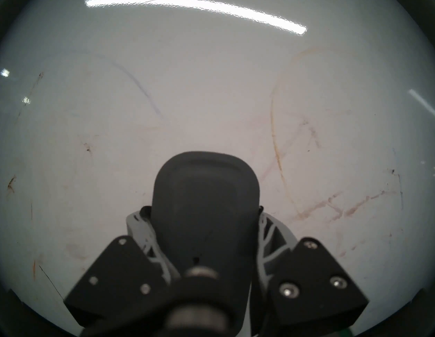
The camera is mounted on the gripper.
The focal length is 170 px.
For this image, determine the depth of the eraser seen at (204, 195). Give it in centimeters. 9.5 cm
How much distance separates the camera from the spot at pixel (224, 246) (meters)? 0.102 m
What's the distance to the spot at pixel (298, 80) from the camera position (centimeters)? 11.9 cm
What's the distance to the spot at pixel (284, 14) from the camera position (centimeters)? 11.9 cm
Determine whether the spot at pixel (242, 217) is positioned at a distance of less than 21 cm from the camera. Yep
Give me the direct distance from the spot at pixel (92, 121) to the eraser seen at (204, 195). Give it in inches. 3.3 in
